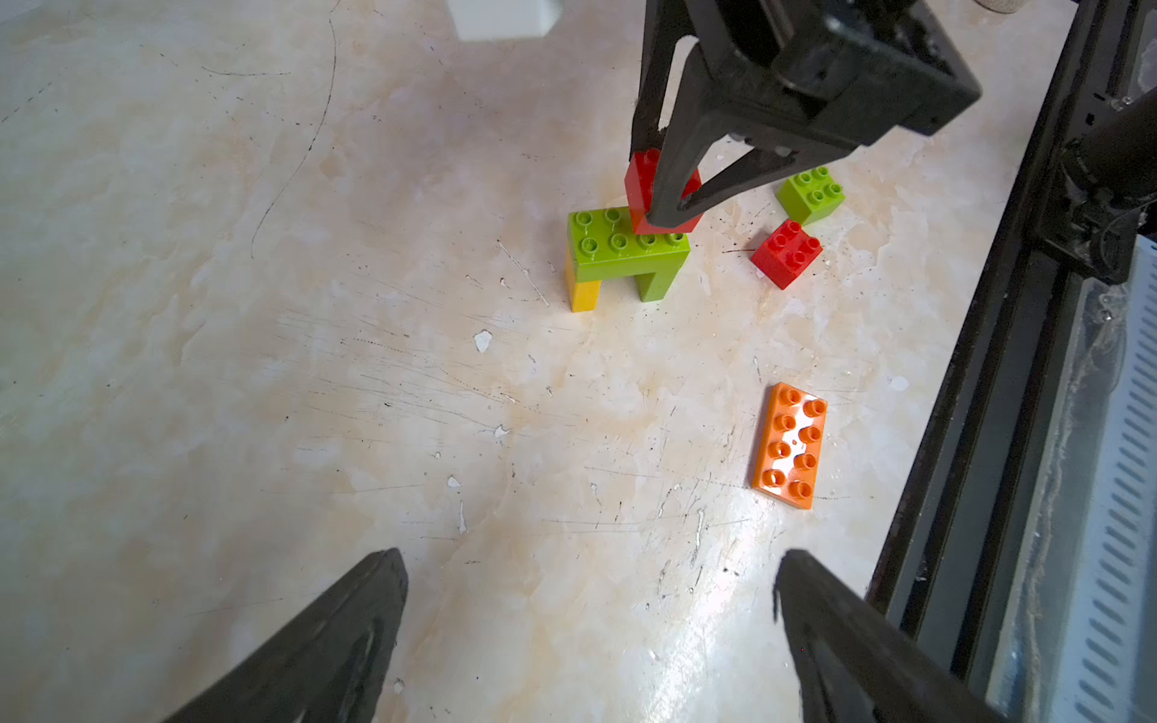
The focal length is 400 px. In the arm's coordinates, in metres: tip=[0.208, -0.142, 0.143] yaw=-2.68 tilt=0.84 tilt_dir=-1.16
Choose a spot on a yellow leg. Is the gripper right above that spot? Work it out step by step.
Yellow leg: pixel (586, 294)
Going straight down, the gripper lands at: (569, 541)
Gap right in the picture ~ 0.009 m
Gap up in the picture ~ 0.131 m
Picture right, in the arm's axes = (cos(yaw), sin(yaw)) = (cos(-2.68), sin(-2.68)) = (-0.895, -0.445)
Picture up, in the arm's axes = (-sin(yaw), cos(yaw)) = (0.445, -0.895)
Move = gap right * picture right + gap up * picture up = 0.009 * (-0.895, -0.445) + 0.131 * (0.445, -0.895) = (0.050, -0.121) m
Target = tip + move = (0.208, -0.142) + (0.050, -0.121) = (0.258, -0.263) m
Distance to move = sqrt(0.050**2 + (-0.121)**2) = 0.131 m
Lined up (within 0.02 m)? 0.131 >= 0.02, so no
